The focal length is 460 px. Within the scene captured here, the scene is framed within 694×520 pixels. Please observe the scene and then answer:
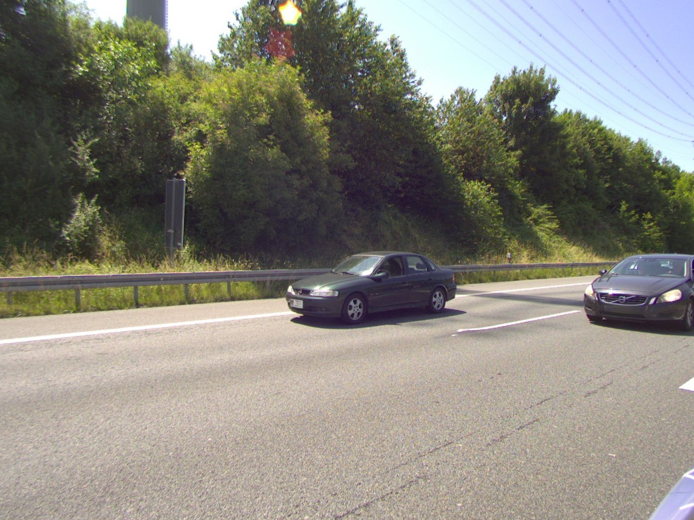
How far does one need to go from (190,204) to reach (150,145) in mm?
2648

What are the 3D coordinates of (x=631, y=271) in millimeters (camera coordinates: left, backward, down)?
(-6844, -11301, 262)

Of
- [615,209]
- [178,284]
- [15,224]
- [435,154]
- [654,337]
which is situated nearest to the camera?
[654,337]

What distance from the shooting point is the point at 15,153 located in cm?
1361

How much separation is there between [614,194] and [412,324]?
183 feet

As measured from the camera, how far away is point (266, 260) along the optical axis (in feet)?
59.2

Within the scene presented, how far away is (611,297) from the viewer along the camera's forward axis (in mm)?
9317

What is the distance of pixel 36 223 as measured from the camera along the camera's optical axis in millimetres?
13695

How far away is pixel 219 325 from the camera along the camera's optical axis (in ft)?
28.6

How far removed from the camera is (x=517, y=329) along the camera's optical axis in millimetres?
8630

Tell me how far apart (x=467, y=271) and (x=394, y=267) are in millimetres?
11867

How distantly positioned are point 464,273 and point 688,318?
1254 centimetres

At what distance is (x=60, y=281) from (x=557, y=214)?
140 feet

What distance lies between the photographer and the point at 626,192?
56.7m

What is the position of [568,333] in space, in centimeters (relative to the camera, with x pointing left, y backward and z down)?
(-393, -836, 126)

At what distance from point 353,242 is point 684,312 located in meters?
15.2

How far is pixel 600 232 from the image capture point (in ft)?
154

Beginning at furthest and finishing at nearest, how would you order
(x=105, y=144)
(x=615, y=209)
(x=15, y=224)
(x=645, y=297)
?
(x=615, y=209)
(x=105, y=144)
(x=15, y=224)
(x=645, y=297)

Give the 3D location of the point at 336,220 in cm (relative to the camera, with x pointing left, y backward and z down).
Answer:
(48, -2049, -169)

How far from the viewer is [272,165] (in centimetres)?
1641

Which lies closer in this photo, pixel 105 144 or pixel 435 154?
pixel 105 144

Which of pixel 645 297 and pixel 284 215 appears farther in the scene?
pixel 284 215

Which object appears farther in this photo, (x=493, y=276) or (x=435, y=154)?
(x=435, y=154)
